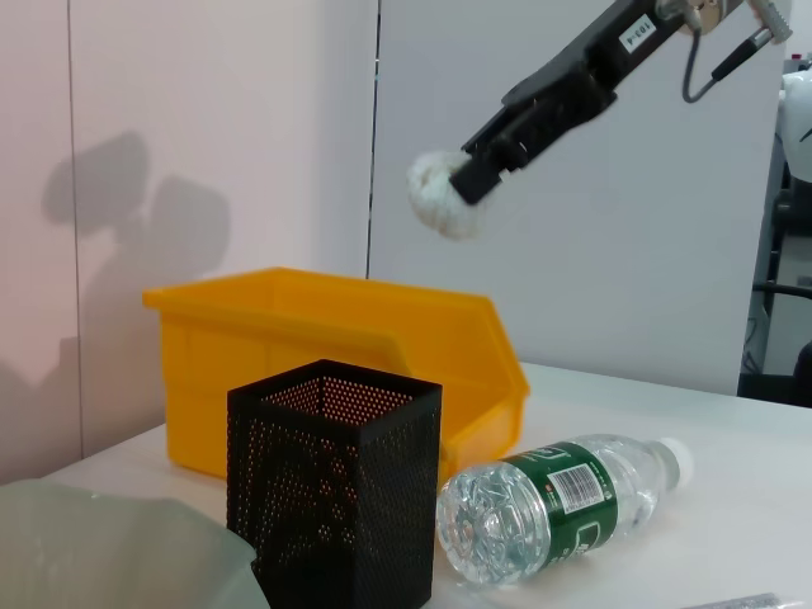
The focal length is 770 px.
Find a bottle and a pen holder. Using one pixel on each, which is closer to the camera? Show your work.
Bottle: at (525, 513), depth ≈ 37.1 cm
Pen holder: at (334, 443), depth ≈ 30.8 cm
Comparison: 30.8 < 37.1
Closer to the camera: pen holder
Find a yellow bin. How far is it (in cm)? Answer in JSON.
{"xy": [232, 330], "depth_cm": 46.3}
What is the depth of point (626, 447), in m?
0.435
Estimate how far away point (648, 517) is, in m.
0.436
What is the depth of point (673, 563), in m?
0.426
